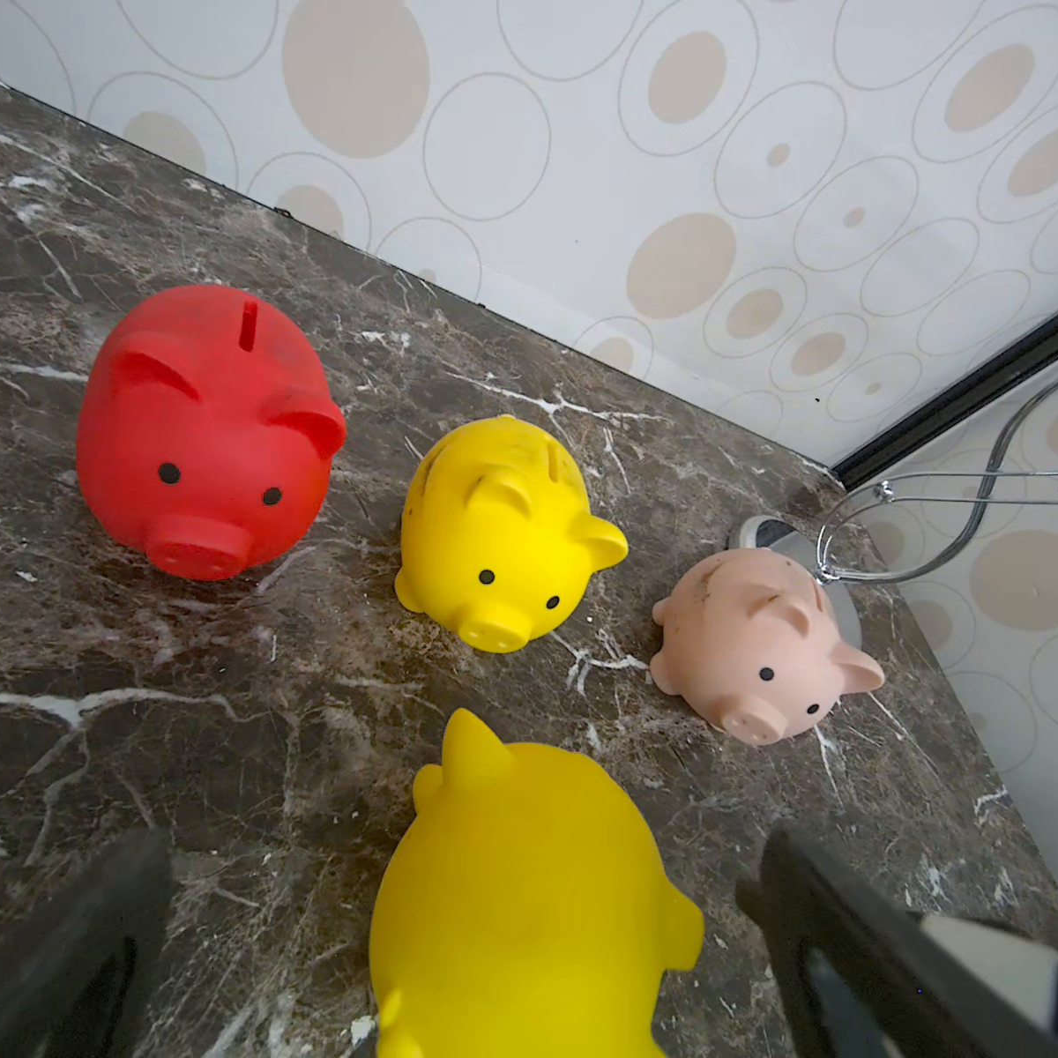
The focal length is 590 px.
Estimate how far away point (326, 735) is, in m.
0.274
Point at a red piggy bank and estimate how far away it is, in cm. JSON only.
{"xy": [212, 420], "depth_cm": 21.3}
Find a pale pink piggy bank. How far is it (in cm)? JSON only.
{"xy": [759, 663], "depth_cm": 33.9}
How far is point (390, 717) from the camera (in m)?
0.294
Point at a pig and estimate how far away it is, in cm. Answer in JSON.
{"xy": [506, 541], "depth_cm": 27.0}
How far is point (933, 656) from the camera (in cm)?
65.2
